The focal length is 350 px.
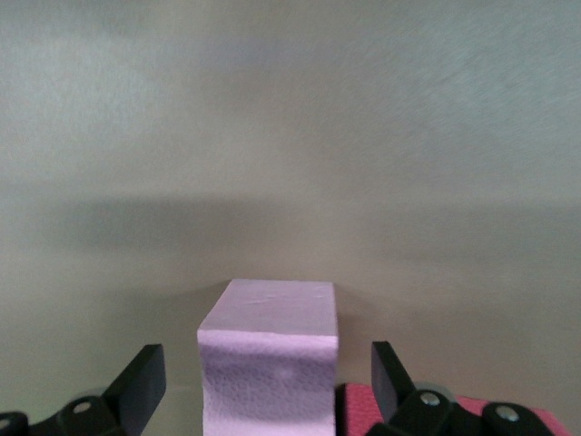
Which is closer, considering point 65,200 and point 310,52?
point 310,52

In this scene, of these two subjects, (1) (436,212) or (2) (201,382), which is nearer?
(1) (436,212)

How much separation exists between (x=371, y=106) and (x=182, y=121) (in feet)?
0.341

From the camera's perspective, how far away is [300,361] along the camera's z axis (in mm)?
147

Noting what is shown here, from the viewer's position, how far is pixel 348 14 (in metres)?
0.176

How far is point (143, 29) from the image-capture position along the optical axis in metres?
0.188

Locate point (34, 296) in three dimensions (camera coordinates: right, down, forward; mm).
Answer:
(-169, 51, 228)

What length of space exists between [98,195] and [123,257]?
40mm

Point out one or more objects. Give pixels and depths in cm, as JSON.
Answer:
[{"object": "pink cube", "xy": [268, 359], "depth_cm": 14.8}]

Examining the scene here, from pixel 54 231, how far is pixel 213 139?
11.8cm

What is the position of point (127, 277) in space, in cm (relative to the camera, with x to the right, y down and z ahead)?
(-10.3, 3.6, 21.8)

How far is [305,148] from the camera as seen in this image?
0.191 meters

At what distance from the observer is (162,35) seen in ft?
0.616

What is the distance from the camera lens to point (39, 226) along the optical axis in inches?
8.57

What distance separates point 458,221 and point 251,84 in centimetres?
13.4

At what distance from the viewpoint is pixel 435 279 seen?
197mm

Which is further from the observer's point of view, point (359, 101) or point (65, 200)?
point (65, 200)

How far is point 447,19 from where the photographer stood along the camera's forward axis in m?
0.172
